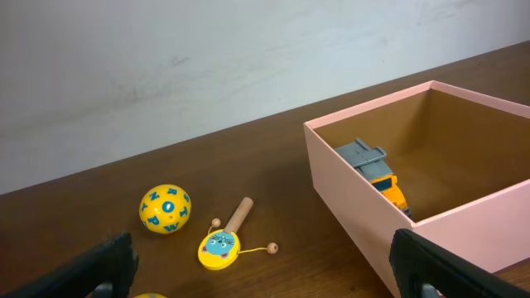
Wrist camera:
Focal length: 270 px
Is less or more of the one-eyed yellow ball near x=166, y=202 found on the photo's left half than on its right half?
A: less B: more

B

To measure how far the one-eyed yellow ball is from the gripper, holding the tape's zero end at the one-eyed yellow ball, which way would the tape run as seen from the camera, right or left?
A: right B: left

A

